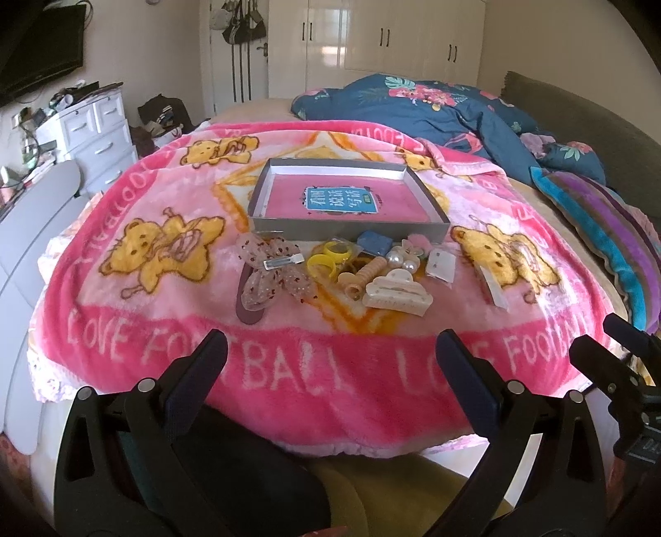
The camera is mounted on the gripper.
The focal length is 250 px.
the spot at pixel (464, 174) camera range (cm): 60.1
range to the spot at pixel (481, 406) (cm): 6.5
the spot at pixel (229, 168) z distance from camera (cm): 52.6
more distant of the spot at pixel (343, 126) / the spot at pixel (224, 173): spot at pixel (343, 126)
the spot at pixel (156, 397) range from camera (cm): 5.8
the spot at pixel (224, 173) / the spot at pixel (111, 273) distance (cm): 33.0
